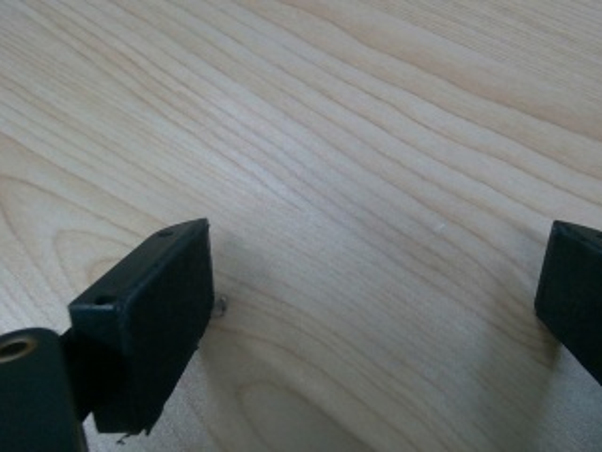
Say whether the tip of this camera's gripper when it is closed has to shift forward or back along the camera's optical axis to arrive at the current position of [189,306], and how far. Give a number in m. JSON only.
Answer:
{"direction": "back", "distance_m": 0.030}

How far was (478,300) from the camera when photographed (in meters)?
0.099

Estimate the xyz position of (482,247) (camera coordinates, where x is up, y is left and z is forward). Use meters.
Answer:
(-0.006, -0.048, 0.105)

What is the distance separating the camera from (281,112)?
13.2cm

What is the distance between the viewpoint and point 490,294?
99mm

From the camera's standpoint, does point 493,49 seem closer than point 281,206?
No

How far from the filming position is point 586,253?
7.1cm

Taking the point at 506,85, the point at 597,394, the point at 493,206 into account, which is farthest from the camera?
the point at 506,85

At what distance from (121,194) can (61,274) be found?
0.086ft

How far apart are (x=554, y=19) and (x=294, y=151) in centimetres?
11.1

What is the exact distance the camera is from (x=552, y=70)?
13.2cm

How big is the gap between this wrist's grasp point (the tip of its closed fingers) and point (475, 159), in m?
0.043

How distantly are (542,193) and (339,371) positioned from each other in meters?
0.075

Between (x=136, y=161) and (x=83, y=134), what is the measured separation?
0.022 m

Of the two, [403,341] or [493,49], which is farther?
[493,49]

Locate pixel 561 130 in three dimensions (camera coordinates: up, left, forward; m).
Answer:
(0.030, -0.081, 0.120)

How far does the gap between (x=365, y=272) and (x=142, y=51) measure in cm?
11.4

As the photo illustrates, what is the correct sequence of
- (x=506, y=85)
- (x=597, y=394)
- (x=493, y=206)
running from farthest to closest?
(x=506, y=85)
(x=493, y=206)
(x=597, y=394)

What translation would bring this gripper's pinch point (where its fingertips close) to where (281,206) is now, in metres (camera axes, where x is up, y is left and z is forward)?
(0.012, 0.023, 0.005)

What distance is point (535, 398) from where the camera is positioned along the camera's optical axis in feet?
0.286

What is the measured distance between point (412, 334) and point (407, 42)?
4.07 inches

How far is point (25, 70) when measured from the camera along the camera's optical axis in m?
0.149

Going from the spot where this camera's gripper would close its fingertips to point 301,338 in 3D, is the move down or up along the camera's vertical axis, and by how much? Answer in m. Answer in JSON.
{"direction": "down", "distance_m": 0.020}

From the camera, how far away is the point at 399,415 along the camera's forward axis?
8.9 cm

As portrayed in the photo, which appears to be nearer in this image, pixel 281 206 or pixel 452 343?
pixel 452 343

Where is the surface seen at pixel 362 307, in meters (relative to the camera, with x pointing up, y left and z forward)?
(-0.020, -0.015, 0.100)

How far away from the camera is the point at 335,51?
5.63 inches
